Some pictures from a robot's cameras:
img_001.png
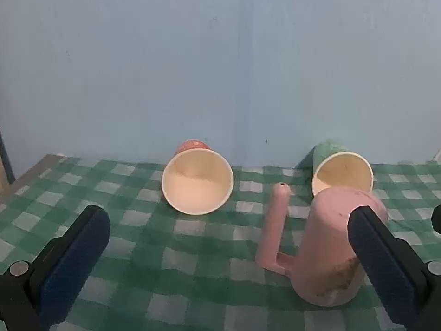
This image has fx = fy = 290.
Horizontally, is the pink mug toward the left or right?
right

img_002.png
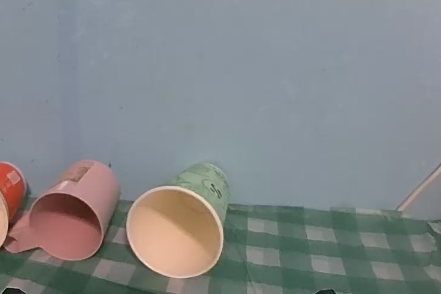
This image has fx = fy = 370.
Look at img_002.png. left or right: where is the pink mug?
left

